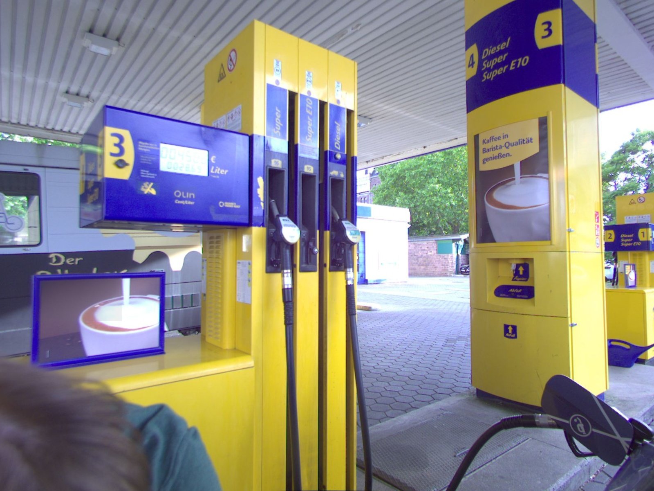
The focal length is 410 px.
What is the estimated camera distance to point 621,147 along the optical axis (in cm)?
2324

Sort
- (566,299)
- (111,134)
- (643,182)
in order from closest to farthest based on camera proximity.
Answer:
(111,134), (566,299), (643,182)

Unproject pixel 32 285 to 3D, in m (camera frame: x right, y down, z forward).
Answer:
(-3.13, 0.41, 4.34)

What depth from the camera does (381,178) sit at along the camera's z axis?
4417 cm

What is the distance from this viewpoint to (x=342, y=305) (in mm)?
10971

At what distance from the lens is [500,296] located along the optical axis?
1671cm

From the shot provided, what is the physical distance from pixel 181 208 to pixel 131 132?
26cm

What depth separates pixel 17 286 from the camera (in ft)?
13.8

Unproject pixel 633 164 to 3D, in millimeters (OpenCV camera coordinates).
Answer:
(19796, -5017, 26027)

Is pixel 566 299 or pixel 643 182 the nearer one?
pixel 566 299

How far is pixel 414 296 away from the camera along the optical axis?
53.4 ft

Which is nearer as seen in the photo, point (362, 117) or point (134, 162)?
point (134, 162)

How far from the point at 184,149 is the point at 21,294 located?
413cm

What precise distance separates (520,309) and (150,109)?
1290 cm

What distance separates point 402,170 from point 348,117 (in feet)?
124

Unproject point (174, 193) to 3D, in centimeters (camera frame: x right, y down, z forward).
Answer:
(-47, -15, 124)

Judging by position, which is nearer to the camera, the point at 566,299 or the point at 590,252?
the point at 590,252

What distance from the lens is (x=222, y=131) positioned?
1355 millimetres

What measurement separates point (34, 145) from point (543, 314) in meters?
11.5

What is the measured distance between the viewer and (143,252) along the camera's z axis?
193 inches

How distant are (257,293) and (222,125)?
16.5 meters

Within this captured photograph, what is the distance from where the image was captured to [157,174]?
1.22m

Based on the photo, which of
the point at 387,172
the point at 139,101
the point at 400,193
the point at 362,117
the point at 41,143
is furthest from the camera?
the point at 387,172
